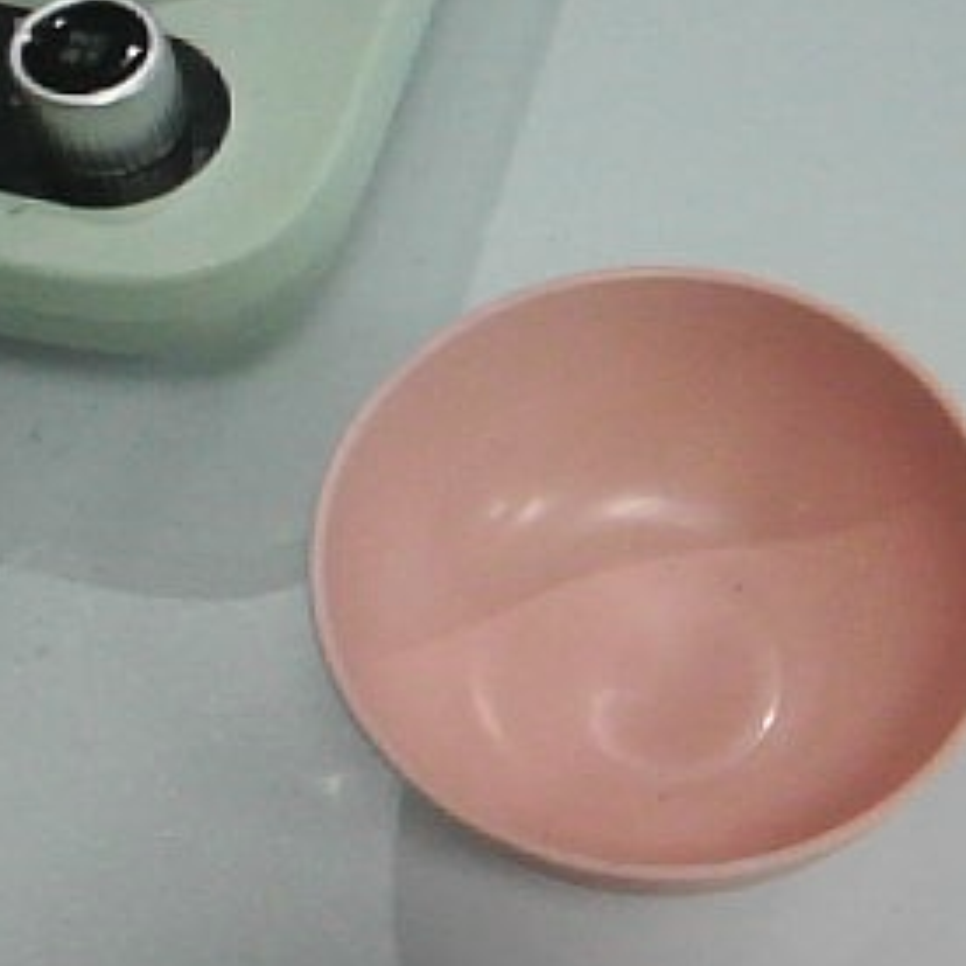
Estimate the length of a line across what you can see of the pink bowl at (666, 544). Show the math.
Physical span ≈ 12.8 cm
Opposite edges: (435, 801), (888, 348)
Span in the image = √((888 - 435)² + (801 - 348)²) = 641 px
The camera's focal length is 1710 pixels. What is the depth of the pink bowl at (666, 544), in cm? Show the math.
Depth = focal length · physical span / span in the image = 1710 · 12.8 / 641 = 34.1 cm
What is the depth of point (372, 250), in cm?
42.0
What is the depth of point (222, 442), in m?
0.395
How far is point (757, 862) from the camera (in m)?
0.284
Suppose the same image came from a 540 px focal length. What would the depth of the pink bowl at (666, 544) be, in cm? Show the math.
Depth = focal length · physical span / span in the image = 540 · 12.8 / 641 = 10.8 cm
